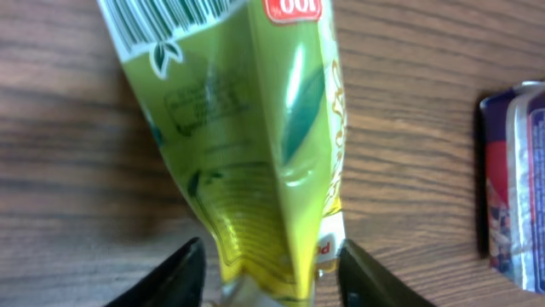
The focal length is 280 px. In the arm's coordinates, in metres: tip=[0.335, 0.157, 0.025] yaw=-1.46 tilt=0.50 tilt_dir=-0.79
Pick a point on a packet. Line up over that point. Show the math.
Packet: pixel (513, 109)
Going straight down, the gripper lands at: (269, 253)
Offset right in the image: about 0.156 m
Offset up in the image: about 0.053 m
Image right, in the arm's axes = (cos(yaw), sin(yaw)) = (cos(-1.46), sin(-1.46)) = (0.111, -0.994)
Image up, in the arm's axes = (-sin(yaw), cos(yaw)) = (0.994, 0.111)
Move = offset right * image right + offset up * image up = 0.156 * (0.111, -0.994) + 0.053 * (0.994, 0.111) = (0.070, -0.149) m
New position = tip + move = (0.335, 0.157) + (0.070, -0.149) = (0.405, 0.008) m
Distance to move = sqrt(0.070^2 + (-0.149)^2) = 0.165 m
Lined up before moving (within 0.02 m)? 0.165 >= 0.02, so no
